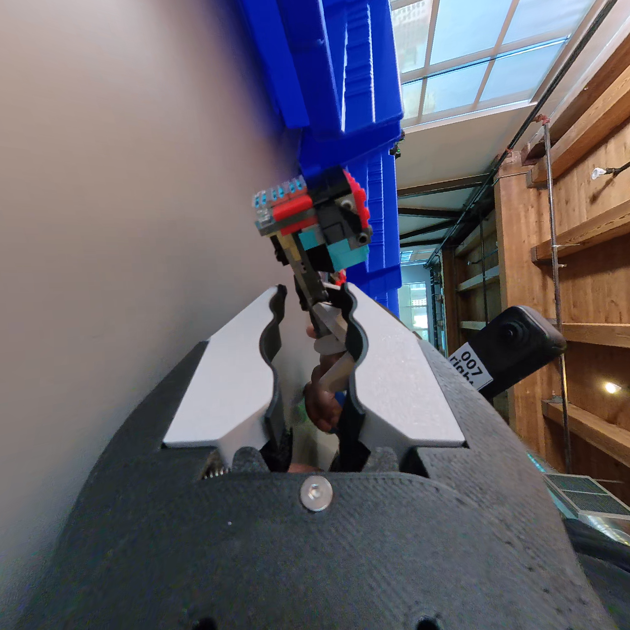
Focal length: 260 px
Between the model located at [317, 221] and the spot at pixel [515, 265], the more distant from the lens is the spot at pixel [515, 265].
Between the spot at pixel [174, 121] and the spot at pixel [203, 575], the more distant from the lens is the spot at pixel [174, 121].
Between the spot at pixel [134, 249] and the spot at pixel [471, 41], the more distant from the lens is the spot at pixel [471, 41].
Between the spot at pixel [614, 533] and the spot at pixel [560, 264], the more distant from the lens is the spot at pixel [560, 264].
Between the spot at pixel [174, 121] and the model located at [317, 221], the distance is 3.0 inches.
